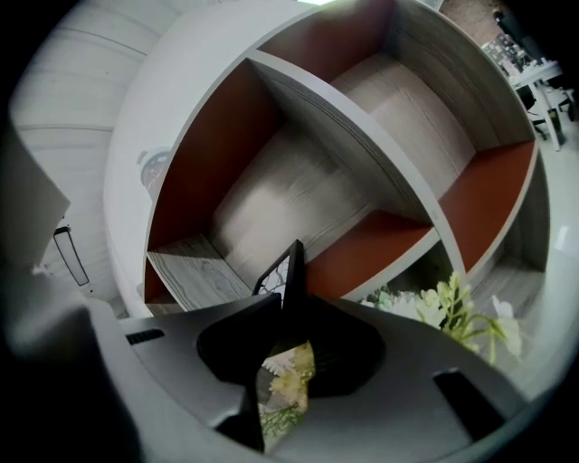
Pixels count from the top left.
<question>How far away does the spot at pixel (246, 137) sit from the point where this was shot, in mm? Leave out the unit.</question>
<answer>167</answer>
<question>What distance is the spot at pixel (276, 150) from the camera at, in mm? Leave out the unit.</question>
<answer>207</answer>
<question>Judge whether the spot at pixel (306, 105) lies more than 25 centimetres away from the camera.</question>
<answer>No</answer>
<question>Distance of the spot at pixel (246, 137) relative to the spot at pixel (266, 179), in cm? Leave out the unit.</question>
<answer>7.4</answer>
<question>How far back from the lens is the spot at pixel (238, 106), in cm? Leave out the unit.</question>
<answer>11.5</answer>
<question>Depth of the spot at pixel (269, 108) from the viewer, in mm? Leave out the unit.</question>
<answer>145</answer>
